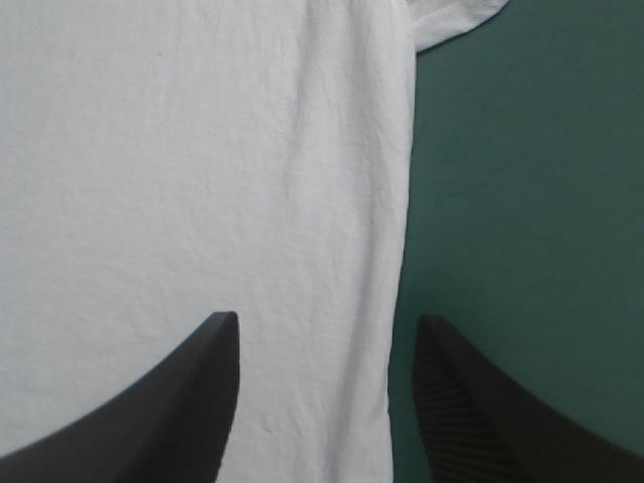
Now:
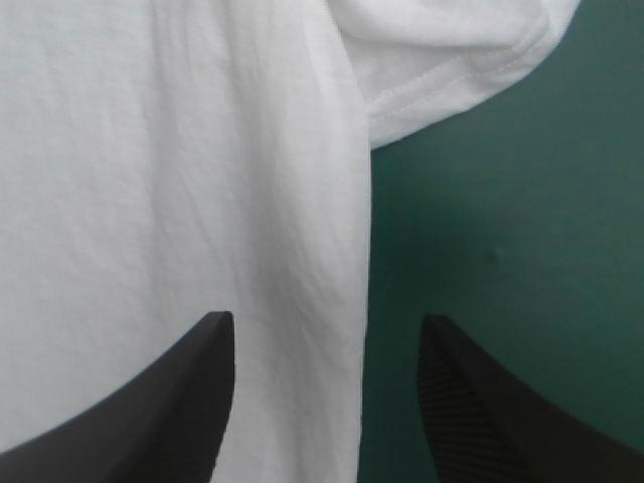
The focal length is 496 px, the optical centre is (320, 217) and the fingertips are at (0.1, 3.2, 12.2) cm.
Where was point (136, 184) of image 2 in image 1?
[289, 77]
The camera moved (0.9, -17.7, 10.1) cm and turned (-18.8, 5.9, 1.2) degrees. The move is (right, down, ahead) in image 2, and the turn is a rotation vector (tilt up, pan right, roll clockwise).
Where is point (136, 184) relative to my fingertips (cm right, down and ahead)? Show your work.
In image 1: (289, 77)
Lens distortion: small
With the camera's turn undone = (289, 77) rotated by (18.8, -5.9, -1.2) degrees = (222, -127)
Parallax in y = -127 - 184 = -311 px
Pixels from centre = -127 - 217 = -344 px
Depth = (focal length * move down - pixels from centre * move ahead) / parallax = (496 * (-17.7) - (-344) * 10.1) / (-311) = (-8779.2 - (-3474.4)) / (-311) = -5304.8 / (-311) = 17.1 cm
Right of the camera = (x - centre x) * depth / focal length = (136 - 320) * 17.1 / 496 = -6.3 cm
Down from the camera = (y - centre y) * depth / focal length = (184 - 217) * 17.1 / 496 = -1.1 cm
From the fingertips = (right, down, depth) - fingertips = (-6.3, -1.1, 17.1) - (0.1, 3.2, 12.2) = (-6.4, -4.3, 4.9) cm
If I closed now, would that point be between the fingertips? no
